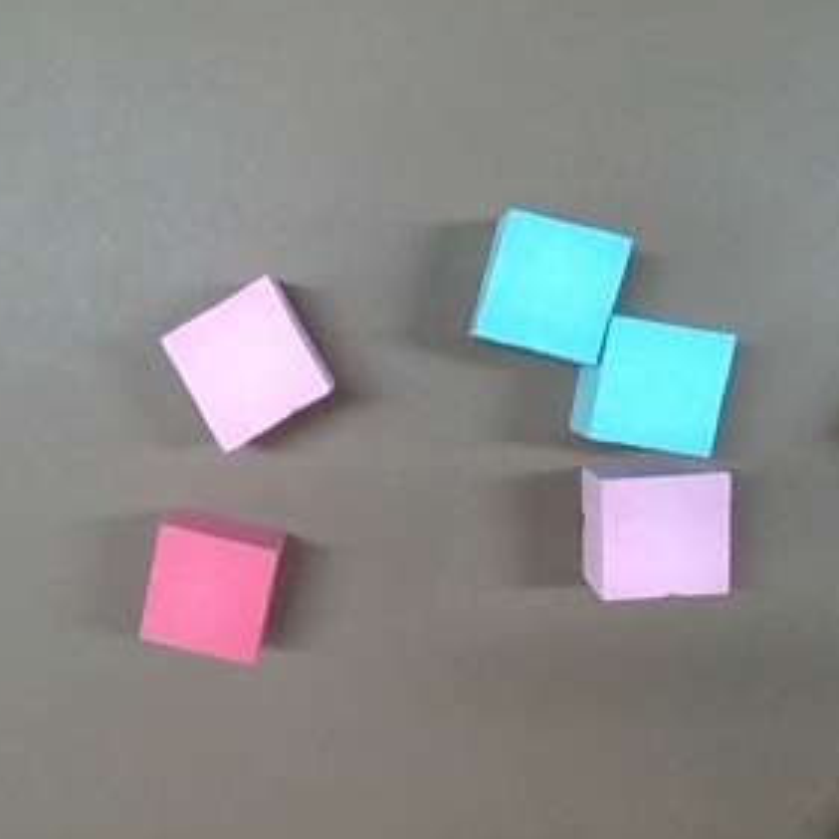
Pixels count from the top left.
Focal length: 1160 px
the matte pink foam cube seen at <655, 538> camera range (centimeters)	56.0
breadth of the pink block seen at <246, 356> (centimeters)	6.1
